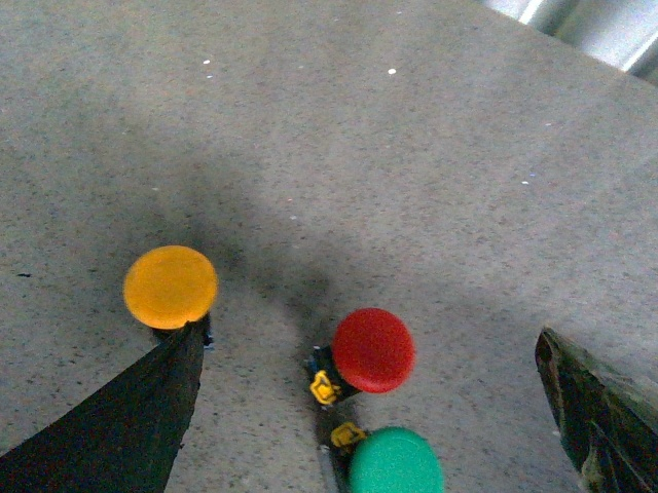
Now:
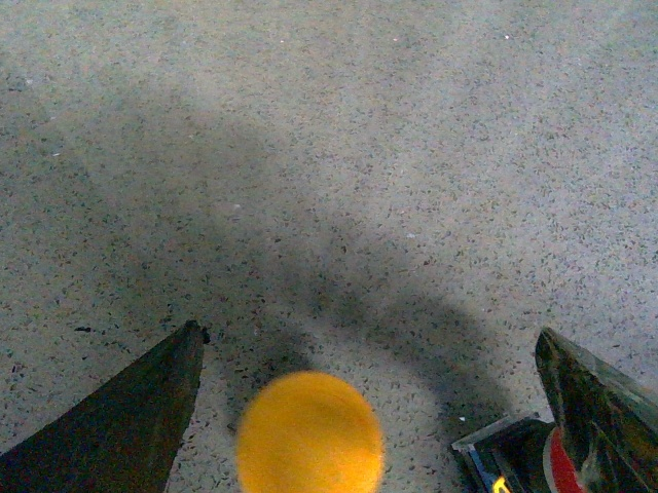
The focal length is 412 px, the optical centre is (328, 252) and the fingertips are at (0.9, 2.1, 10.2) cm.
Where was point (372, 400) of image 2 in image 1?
[250, 332]
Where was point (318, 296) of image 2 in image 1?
[216, 258]
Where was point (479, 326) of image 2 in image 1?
[338, 284]
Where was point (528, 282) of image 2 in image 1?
[380, 255]
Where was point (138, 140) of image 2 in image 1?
[78, 133]
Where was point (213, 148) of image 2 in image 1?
[141, 143]
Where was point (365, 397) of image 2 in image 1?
[244, 330]
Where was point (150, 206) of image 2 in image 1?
[85, 185]
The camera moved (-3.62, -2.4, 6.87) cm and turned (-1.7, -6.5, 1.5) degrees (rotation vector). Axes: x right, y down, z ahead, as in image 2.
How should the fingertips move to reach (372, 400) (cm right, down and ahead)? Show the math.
In image 1: (250, 332)
Lens distortion: small
Corrected for the turn = (250, 332) rotated by (1.7, 6.5, -1.5) degrees = (300, 320)
Shift in y = 320 - 400 = -80 px
Pixels from centre = 320 - 252 = 68 px
Depth = (focal length · move down - pixels from centre · move ahead) / shift = (412 · (-2.4) - 68 · 6.87) / (-80) = (-988.8 - 467.16) / (-80) = -1455.96 / (-80) = 18.2 cm
Right of the camera = (x - centre x) · depth / focal length = (372 - 328) · 18.2 / 412 = 1.9 cm
Down from the camera = (y - centre y) · depth / focal length = (400 - 252) · 18.2 / 412 = 6.5 cm
From the fingertips = (right, down, depth) - fingertips = (1.9, 6.5, 18.2) - (0.9, 2.1, 10.2) = (1.0, 4.4, 8.0) cm
Would the fingertips close on that exact spot? no
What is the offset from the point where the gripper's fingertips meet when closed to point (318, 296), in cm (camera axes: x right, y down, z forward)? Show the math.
In image 1: (216, 258)
Lens distortion: small
Corrected for the turn = (216, 258) rotated by (1.7, 6.5, -1.5) degrees = (265, 248)
Shift in x = 265 - 318 = -53 px
Pixels from centre = 265 - 328 = -63 px
Depth = (focal length · move right - pixels from centre · move ahead) / shift = (412 · (-3.62) - (-63) · 6.87) / (-53) = (-1491.44 - (-432.81)) / (-53) = -1058.63 / (-53) = 20.0 cm
Right of the camera = (x - centre x) · depth / focal length = (318 - 328) · 20.0 / 412 = -0.5 cm
Down from the camera = (y - centre y) · depth / focal length = (296 - 252) · 20.0 / 412 = 2.1 cm
From the fingertips = (right, down, depth) - fingertips = (-0.5, 2.1, 20.0) - (0.9, 2.1, 10.2) = (-1.4, 0.0, 9.8) cm
Would the fingertips close on that exact spot? no
